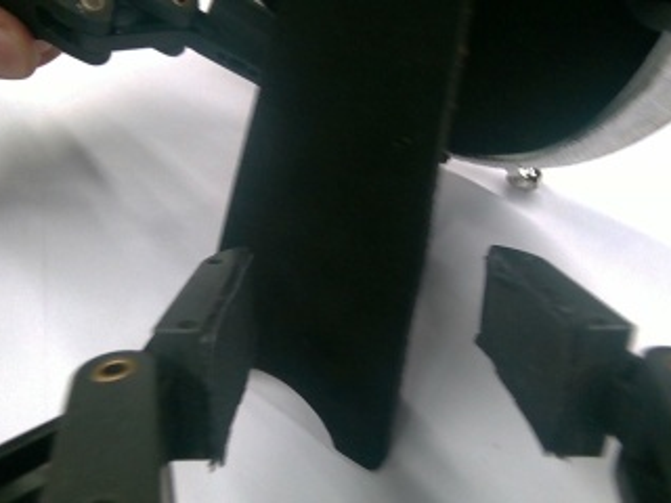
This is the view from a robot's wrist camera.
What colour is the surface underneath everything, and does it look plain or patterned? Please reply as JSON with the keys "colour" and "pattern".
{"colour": "white", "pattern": "plain"}

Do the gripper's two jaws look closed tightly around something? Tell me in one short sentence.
No, the jaws are apart, with a gap visible beside the right one.

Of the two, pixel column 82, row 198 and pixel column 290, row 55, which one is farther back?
pixel column 82, row 198

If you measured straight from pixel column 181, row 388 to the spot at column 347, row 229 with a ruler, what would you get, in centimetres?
6.5 cm

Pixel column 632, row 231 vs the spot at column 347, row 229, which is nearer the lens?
the spot at column 347, row 229

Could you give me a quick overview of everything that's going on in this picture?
A long, flat black piece with a curved cutout at its lower end stands out between two dark gripper jaws over a white background. At the upper right is part of a round dark object with a pale rim and a small shiny metal bit beside it. A fingertip shows at the upper left next to a dark jointed part, and the picture is somewhat blurry.

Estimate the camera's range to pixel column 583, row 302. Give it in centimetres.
7.4 cm

